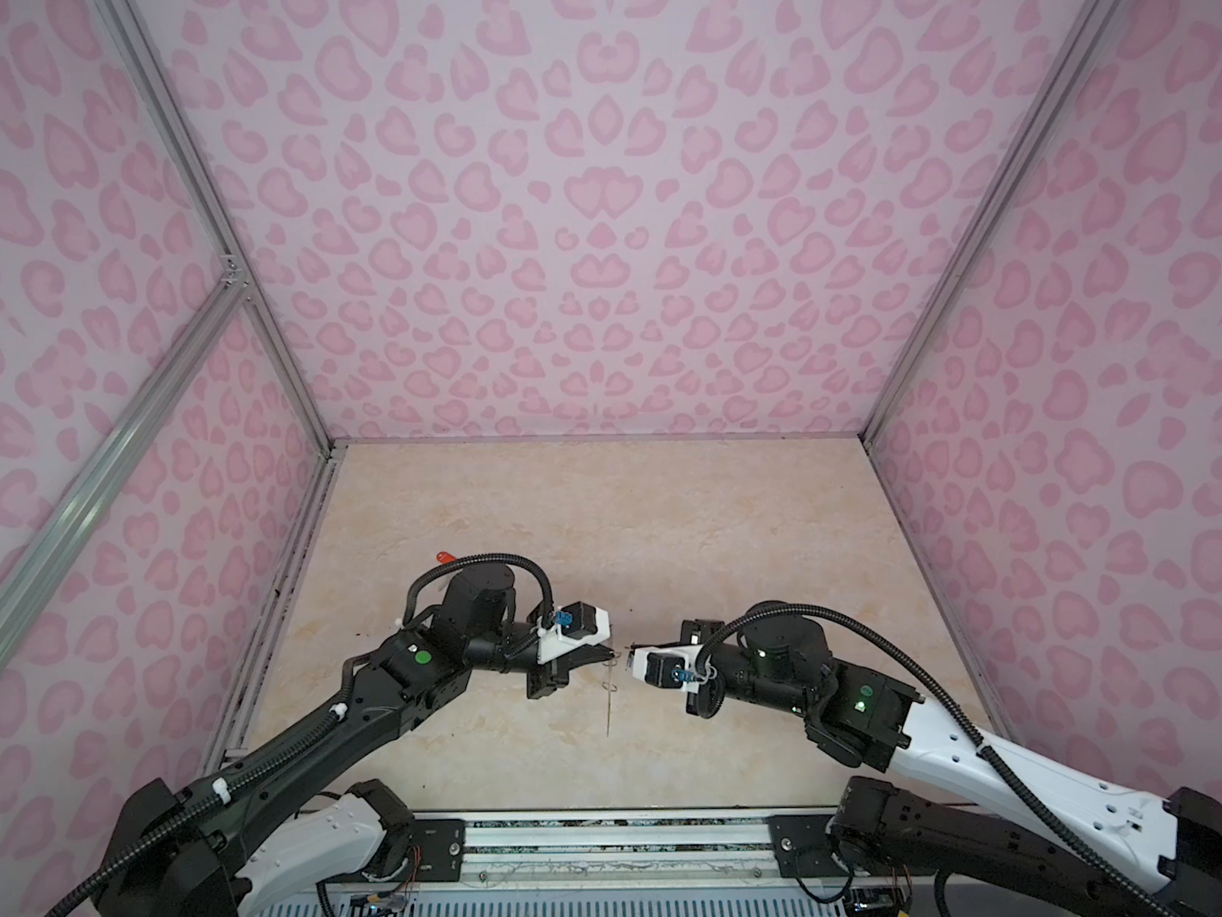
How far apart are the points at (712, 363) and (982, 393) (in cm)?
44.8
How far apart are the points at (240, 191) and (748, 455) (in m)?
1.02
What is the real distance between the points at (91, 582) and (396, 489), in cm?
53.4
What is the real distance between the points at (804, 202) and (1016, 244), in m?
0.32
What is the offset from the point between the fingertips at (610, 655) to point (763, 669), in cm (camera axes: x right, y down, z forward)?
13.9, -2.8, -14.3
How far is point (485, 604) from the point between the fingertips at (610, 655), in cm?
20.5
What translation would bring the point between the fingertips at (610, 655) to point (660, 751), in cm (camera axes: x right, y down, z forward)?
8.2, 17.7, 12.8
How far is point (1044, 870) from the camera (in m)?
0.51
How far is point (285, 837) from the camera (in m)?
0.53
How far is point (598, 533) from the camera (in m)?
1.08
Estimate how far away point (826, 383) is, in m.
1.16
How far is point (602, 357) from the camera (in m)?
1.11
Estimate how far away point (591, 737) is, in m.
0.85
